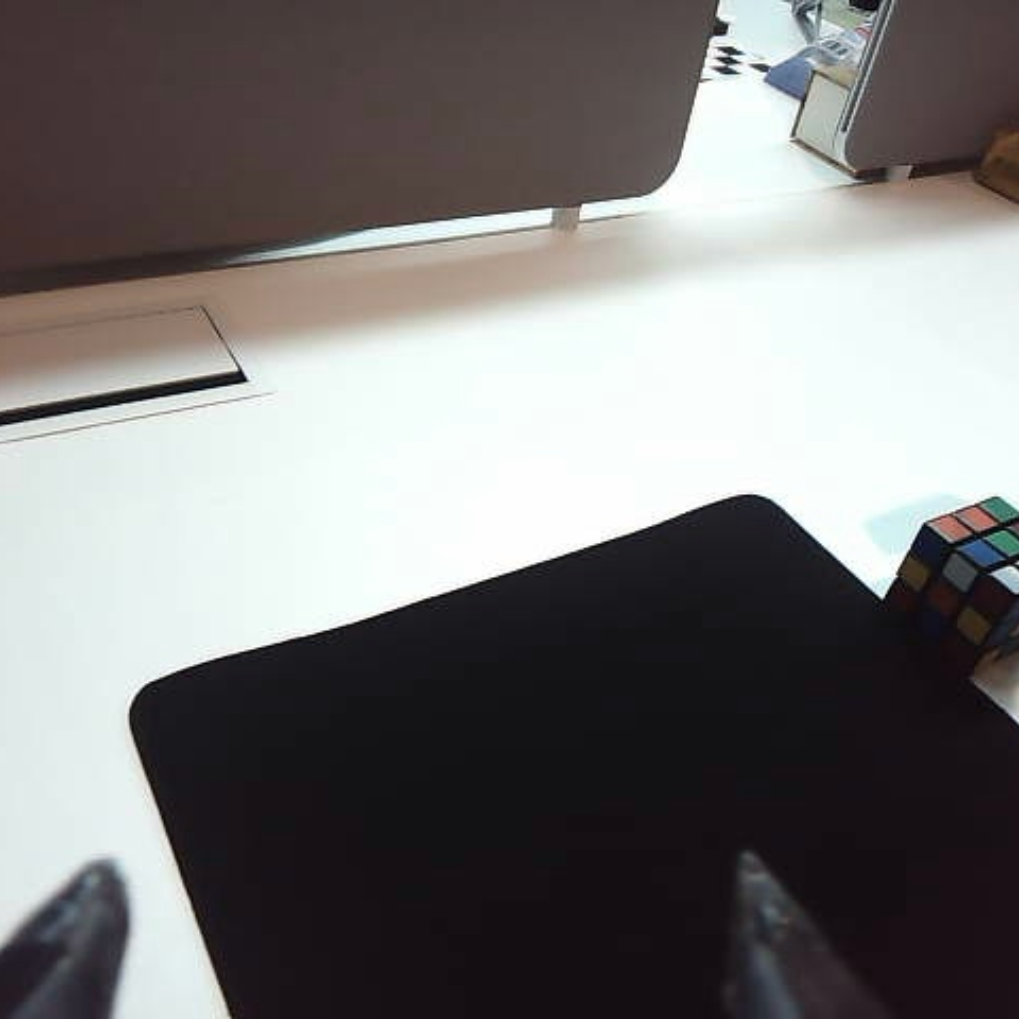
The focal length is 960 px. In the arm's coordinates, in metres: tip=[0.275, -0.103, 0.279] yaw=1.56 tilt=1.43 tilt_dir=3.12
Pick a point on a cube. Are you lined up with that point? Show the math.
Cube: at (988, 578)
Spot straight below the gripper: below the picture
Offset right in the picture ≈ 0.247 m
Offset up in the picture ≈ 0.295 m
Picture right, in the arm's axes = (cos(yaw), sin(yaw)) = (cos(1.56), sin(1.56)) = (0.011, 1.000)
Picture up, in the arm's axes = (-sin(yaw), cos(yaw)) = (-1.000, 0.011)
Move = offset right * picture right + offset up * picture up = 0.247 * (0.011, 1.000) + 0.295 * (-1.000, 0.011) = (-0.292, 0.250) m
Target = tip + move = (0.275, -0.103) + (-0.292, 0.250) = (-0.017, 0.147) m
Distance to move = sqrt((-0.292)^2 + 0.250^2) = 0.384 m
Lined up (within 0.02 m)? 0.384 >= 0.02, so no
